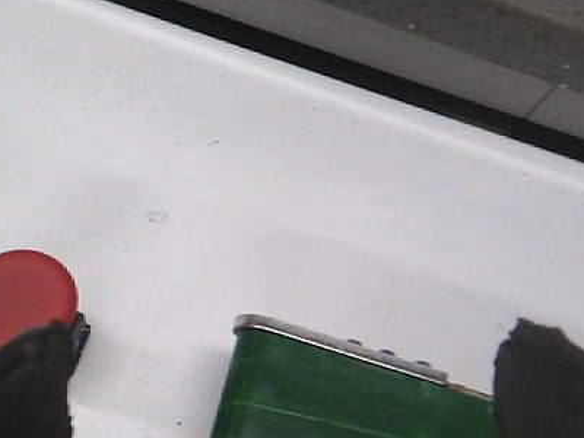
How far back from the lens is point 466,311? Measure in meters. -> The depth is 0.363m.
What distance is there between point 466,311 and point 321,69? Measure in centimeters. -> They're about 15.8cm apart.
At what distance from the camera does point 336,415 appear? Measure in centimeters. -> 25.8cm, roughly.
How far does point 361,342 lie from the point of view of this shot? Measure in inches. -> The depth is 13.5in.
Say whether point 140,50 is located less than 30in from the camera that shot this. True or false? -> True.
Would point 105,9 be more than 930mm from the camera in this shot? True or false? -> False.
